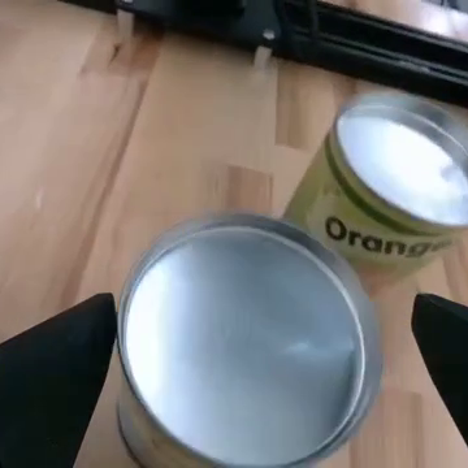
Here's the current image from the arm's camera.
Give the two-axis move, ignoring depth, that centers the gripper on the silver-topped can. Tell me briefly.
Approximately 0.3 in to the left and 0.2 in down.
